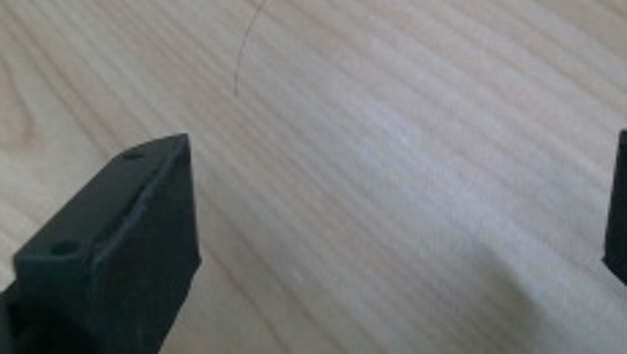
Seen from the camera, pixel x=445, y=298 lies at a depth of 0.117 m.
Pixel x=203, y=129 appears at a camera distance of 0.125 m.
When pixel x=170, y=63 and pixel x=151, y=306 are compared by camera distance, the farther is pixel x=170, y=63.
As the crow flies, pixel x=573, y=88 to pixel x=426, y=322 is 0.066 m.
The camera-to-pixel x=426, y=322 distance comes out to 0.116 m.
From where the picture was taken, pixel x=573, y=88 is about 0.136 m away.
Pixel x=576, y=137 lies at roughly 0.131 m from the camera.
